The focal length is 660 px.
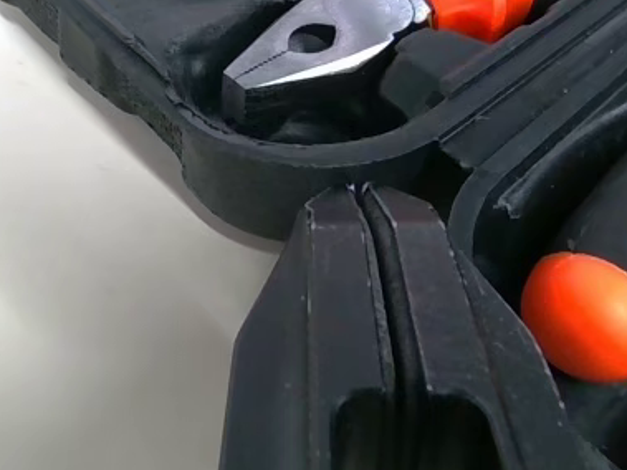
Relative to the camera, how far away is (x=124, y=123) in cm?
13.8

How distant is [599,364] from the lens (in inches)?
3.74

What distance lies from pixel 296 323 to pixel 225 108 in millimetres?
58

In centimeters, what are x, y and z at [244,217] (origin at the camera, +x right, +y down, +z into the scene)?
(-1.2, -0.3, 11.6)

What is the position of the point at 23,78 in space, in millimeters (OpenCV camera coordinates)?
(-65, -35, 142)

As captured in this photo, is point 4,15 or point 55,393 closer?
point 55,393

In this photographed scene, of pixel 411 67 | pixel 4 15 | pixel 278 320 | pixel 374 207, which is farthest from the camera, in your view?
pixel 4 15

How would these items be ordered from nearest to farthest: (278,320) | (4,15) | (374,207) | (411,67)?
(278,320) → (374,207) → (411,67) → (4,15)

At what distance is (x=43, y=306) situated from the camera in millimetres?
114

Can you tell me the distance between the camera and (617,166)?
0.377 ft

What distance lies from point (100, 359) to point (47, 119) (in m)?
0.056

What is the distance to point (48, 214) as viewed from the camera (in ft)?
0.404

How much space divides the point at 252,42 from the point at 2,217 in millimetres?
57

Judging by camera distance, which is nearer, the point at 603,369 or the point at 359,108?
the point at 603,369

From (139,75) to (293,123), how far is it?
0.092 feet

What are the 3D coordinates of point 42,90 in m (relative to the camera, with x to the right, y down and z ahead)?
(-0.060, -0.032, 0.141)

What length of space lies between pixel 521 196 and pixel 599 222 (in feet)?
0.044

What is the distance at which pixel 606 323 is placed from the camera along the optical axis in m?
0.093

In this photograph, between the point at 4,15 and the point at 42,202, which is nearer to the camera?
the point at 42,202

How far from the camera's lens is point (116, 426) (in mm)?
104

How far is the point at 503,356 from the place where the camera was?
2.51 inches

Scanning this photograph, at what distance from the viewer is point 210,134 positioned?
0.102 meters
